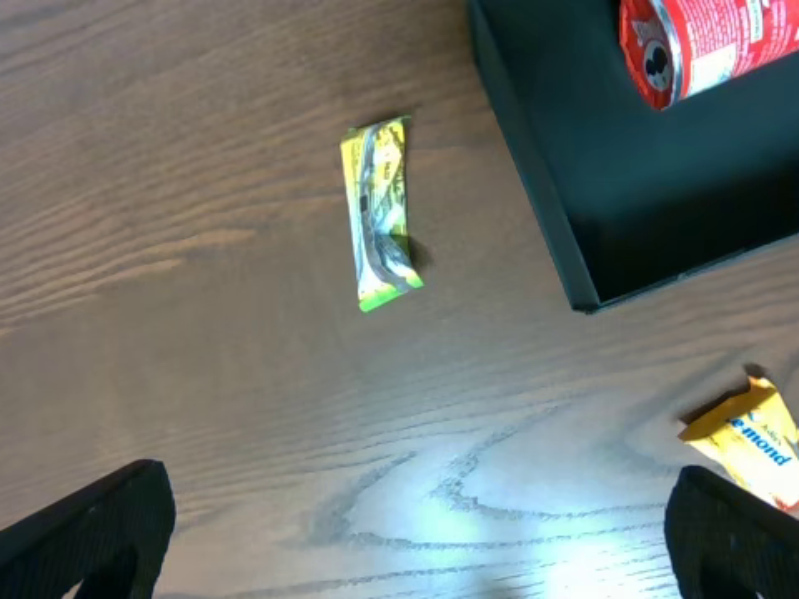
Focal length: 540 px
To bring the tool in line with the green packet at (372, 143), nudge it left.
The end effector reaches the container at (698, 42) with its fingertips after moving 15 centimetres to the right, 7 centimetres up and 24 centimetres forward.
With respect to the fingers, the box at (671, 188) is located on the right.
